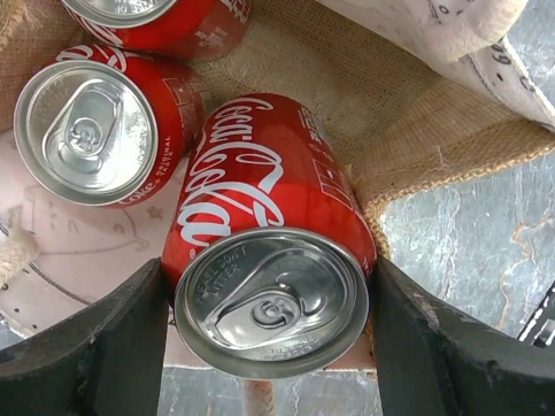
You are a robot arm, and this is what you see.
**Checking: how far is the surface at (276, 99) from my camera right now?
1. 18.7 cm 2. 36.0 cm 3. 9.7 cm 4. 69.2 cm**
1

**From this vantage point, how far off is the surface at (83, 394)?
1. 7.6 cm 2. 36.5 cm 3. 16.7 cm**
1

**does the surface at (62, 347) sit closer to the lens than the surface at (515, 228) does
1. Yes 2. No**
1

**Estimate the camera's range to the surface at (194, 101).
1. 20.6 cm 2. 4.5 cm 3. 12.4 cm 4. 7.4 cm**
1

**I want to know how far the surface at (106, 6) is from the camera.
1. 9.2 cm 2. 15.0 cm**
2

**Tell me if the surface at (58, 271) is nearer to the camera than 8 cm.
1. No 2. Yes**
1

